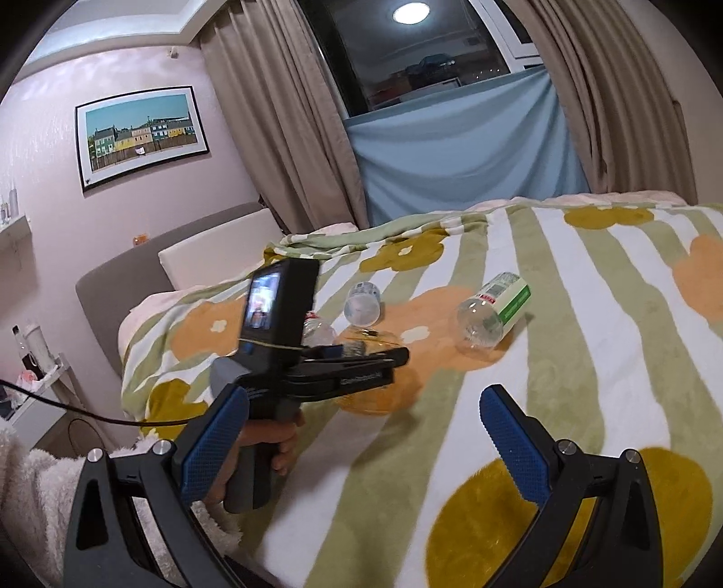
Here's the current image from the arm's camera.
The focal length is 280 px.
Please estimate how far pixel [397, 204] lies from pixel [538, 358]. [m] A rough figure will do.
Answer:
1.12 m
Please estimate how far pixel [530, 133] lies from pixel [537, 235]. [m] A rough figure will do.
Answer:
0.73 m
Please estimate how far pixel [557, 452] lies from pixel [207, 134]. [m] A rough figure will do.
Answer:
1.65 m
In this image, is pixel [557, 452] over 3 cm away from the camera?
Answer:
yes
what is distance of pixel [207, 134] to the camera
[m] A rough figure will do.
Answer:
1.09 m
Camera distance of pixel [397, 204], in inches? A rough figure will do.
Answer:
49 in
